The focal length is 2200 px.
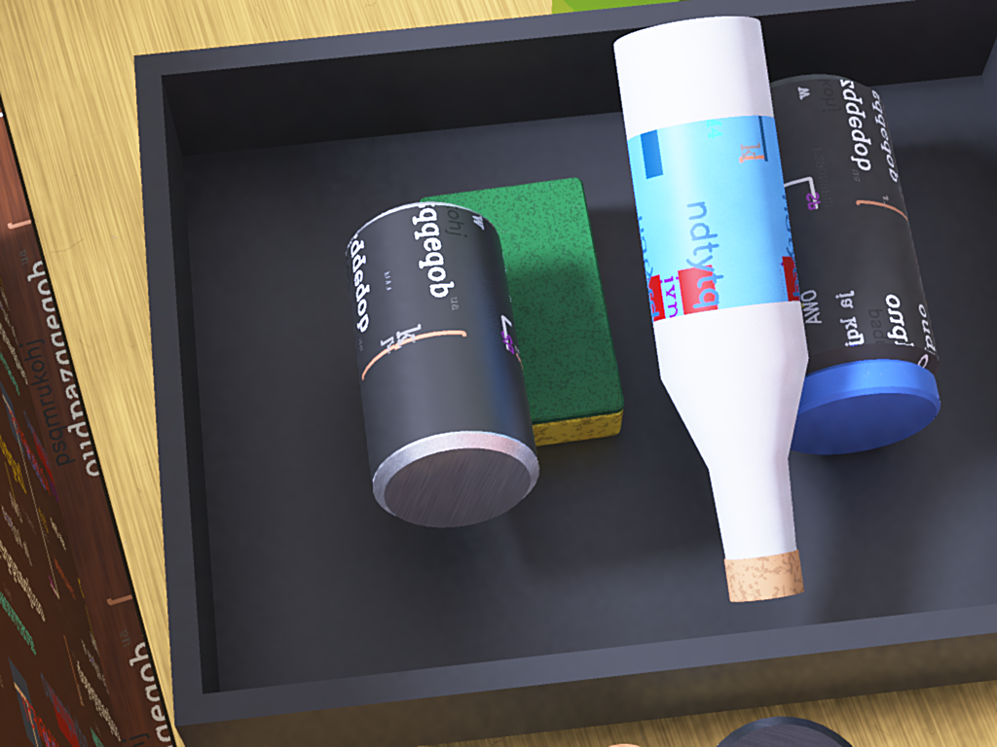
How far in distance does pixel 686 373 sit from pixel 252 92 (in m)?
0.245

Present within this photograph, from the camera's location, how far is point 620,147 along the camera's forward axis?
1024 mm

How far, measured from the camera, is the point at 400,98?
3.271 feet

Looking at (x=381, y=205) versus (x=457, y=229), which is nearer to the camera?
(x=457, y=229)

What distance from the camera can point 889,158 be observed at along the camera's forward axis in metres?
0.953

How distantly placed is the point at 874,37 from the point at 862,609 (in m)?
0.260

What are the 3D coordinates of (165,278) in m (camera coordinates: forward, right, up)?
(0.916, -0.139, 0.039)

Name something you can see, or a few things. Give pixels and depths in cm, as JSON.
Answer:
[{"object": "bottle", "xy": [721, 275], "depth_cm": 86.6}]

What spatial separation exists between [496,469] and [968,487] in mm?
229

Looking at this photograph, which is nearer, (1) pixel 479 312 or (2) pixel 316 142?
(1) pixel 479 312

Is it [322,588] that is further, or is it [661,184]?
[322,588]

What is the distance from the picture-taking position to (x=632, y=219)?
1.009 metres

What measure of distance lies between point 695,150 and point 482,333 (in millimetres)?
111

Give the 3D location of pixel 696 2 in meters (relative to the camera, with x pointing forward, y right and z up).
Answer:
(0.971, 0.087, 0.164)

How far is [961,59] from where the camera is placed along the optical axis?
102.4 centimetres

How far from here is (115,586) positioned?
1890 mm

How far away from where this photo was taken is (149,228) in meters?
0.925

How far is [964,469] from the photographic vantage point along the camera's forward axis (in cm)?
96.1
